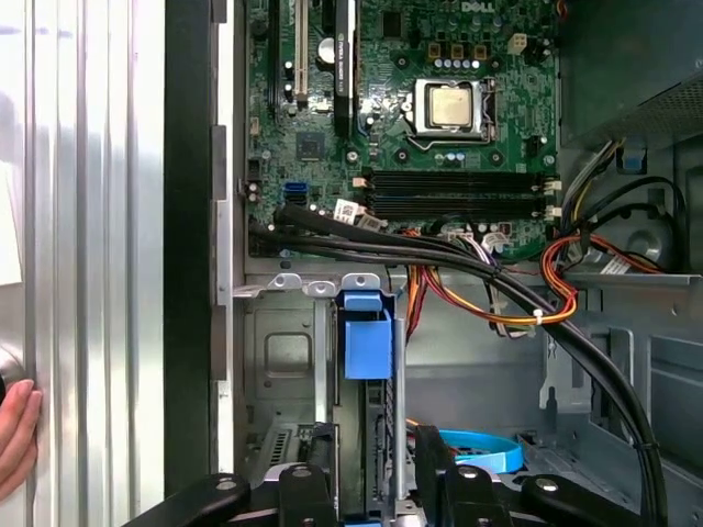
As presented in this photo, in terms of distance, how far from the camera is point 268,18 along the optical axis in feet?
1.085

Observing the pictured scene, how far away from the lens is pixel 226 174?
7.19 inches

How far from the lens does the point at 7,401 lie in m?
0.316

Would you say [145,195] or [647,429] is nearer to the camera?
[647,429]

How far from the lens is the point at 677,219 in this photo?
1.154 ft

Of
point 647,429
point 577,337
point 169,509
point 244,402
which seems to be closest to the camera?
point 169,509

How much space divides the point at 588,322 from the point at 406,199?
0.156 metres

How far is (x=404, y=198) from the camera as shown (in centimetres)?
33.1

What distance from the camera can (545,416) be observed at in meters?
0.358

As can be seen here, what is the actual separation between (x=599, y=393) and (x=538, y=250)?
0.120 m

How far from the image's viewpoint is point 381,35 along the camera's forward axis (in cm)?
33.8

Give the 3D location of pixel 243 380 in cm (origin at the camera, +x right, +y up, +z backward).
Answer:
(-8.4, -8.6, -33.6)

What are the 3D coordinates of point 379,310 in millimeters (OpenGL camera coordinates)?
(12, -18, -194)

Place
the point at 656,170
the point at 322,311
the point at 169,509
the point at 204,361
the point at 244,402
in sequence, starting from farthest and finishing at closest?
the point at 656,170 > the point at 244,402 > the point at 322,311 > the point at 204,361 > the point at 169,509

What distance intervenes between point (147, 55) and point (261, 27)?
9.8cm

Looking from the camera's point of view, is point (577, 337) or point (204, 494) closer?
point (204, 494)

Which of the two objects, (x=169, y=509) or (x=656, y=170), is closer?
(x=169, y=509)

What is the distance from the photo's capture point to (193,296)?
0.176 metres

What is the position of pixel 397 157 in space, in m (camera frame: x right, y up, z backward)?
(0.035, 0.086, -0.337)

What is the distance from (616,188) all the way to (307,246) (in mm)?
264

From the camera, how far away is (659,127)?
30.5 cm

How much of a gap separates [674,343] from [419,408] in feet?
0.611

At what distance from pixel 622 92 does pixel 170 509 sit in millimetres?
331
